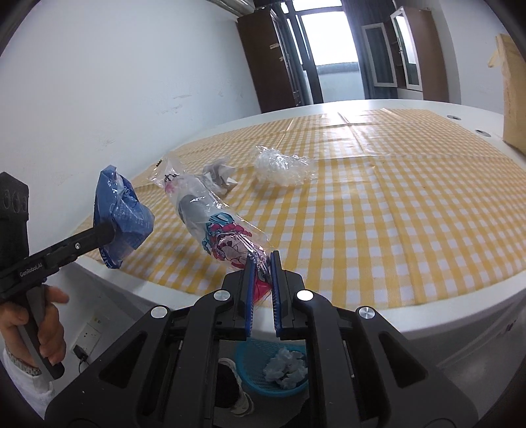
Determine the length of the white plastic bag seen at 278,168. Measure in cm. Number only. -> 9.6
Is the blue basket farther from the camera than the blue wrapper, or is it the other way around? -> blue basket
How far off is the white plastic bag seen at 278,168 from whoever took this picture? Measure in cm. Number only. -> 25.9
